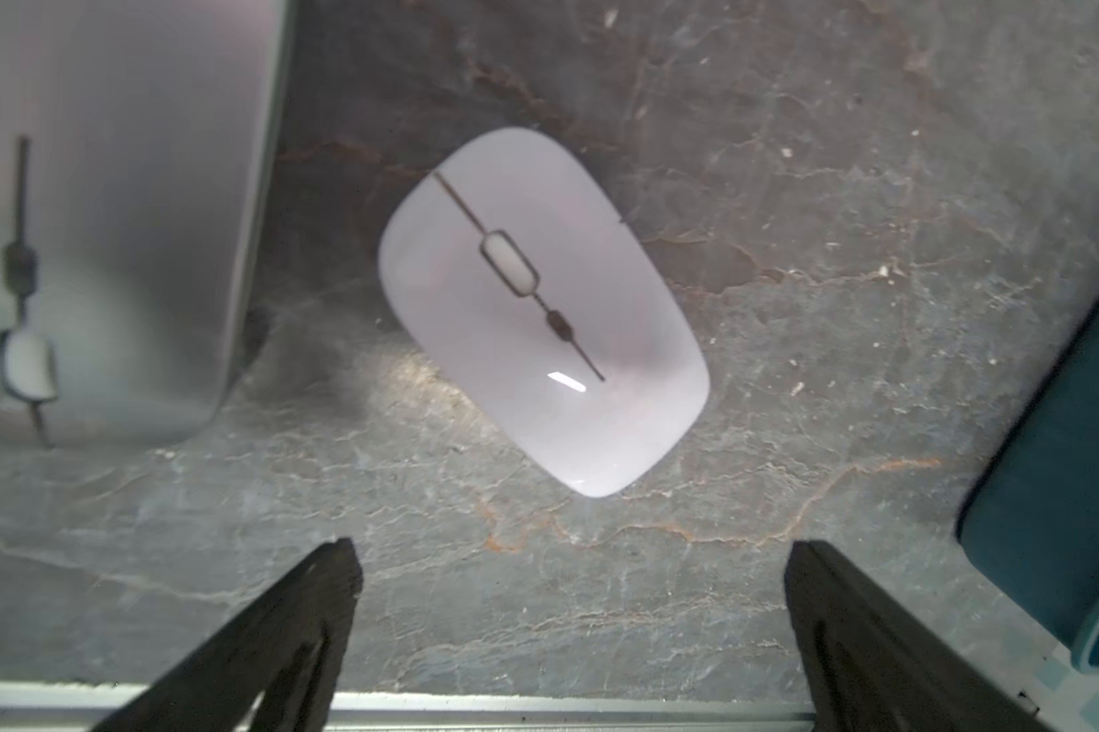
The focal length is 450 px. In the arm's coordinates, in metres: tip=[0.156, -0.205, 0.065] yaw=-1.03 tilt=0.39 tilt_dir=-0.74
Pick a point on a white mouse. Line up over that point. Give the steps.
White mouse: pixel (524, 288)
Spot straight below the gripper: (501, 425)
Offset right in the picture ≈ 0.002 m
Offset up in the picture ≈ 0.049 m
Picture right, in the arm's axes = (cos(yaw), sin(yaw)) = (cos(-1.03), sin(-1.03)) = (0.515, -0.857)
Picture up, in the arm's axes = (-sin(yaw), cos(yaw)) = (0.857, 0.515)
Move = offset right * picture right + offset up * picture up = 0.002 * (0.515, -0.857) + 0.049 * (0.857, 0.515) = (0.043, 0.024) m
New position = tip + move = (0.156, -0.205) + (0.043, 0.024) = (0.199, -0.181) m
Length of the move = sqrt(0.043^2 + 0.024^2) = 0.049 m
Lined up before moving (within 0.02 m)? 0.049 >= 0.02, so no
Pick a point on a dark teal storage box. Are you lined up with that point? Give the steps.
Dark teal storage box: pixel (1084, 512)
Spot straight below the gripper: (501, 425)
Offset right in the picture ≈ 0.271 m
Offset up in the picture ≈ -0.081 m
Picture right, in the arm's axes = (cos(yaw), sin(yaw)) = (cos(-1.03), sin(-1.03)) = (0.515, -0.857)
Picture up, in the arm's axes = (-sin(yaw), cos(yaw)) = (0.857, 0.515)
Move = offset right * picture right + offset up * picture up = 0.271 * (0.515, -0.857) + (-0.081) * (0.857, 0.515) = (0.070, -0.274) m
New position = tip + move = (0.156, -0.205) + (0.070, -0.274) = (0.226, -0.479) m
Length of the move = sqrt(0.070^2 + (-0.274)^2) = 0.283 m
Lined up (within 0.02 m)? 0.283 >= 0.02, so no
